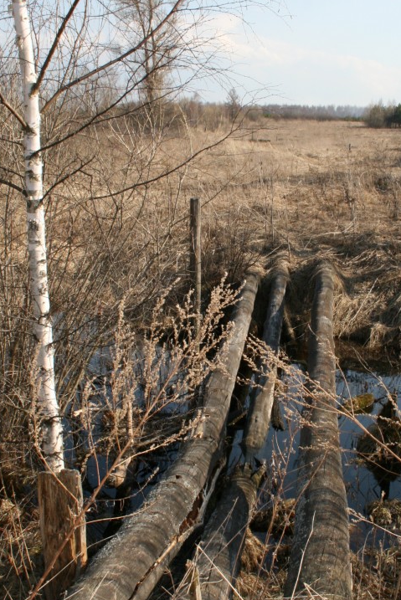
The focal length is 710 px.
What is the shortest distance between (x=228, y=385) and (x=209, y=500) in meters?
1.33

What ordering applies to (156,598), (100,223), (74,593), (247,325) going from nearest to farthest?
(74,593), (156,598), (100,223), (247,325)

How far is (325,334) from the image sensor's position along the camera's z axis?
8.08 meters

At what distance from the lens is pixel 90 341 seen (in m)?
6.09

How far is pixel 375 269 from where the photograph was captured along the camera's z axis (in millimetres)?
10827

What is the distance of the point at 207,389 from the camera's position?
619 centimetres

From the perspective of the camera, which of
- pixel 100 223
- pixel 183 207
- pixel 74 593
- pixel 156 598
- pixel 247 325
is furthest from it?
pixel 183 207

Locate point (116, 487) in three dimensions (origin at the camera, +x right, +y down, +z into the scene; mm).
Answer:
(-703, 1583, 5995)

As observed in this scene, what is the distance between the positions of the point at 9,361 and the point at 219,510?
2.14 meters

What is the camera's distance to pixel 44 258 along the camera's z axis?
3.69 m

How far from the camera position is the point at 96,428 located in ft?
22.4

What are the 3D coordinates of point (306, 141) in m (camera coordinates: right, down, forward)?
(5.09, -7.61, 33.59)

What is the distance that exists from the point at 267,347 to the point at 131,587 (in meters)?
1.70

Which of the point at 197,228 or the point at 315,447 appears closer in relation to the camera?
the point at 315,447

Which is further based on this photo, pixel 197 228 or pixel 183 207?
pixel 183 207

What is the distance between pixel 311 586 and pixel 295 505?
1371 millimetres

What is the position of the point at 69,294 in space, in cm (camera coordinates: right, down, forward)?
(-110, -4, 604)

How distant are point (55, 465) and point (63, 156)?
3082mm

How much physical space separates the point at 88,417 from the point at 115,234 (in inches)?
111

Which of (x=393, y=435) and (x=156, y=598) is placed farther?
(x=393, y=435)

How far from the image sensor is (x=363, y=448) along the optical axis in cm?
660

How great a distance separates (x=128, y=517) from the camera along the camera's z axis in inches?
166

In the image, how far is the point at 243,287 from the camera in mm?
9376
